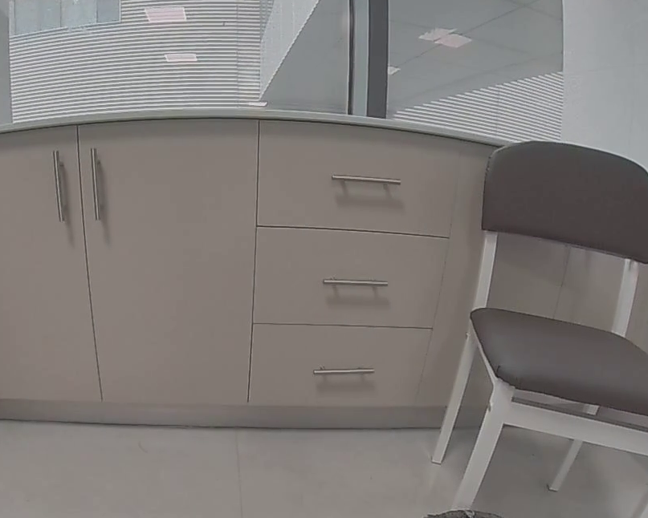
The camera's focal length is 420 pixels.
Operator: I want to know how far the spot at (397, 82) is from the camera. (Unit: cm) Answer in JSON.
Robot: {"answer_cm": 141.3}
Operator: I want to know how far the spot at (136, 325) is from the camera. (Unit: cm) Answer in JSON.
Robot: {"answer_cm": 87.4}
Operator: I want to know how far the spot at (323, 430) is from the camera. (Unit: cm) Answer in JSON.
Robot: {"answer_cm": 111.0}
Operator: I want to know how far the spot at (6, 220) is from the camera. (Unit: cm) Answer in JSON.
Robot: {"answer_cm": 74.6}
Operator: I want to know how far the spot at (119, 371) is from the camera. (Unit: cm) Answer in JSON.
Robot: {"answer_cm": 88.5}
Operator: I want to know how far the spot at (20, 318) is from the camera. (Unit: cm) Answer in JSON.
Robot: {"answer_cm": 79.1}
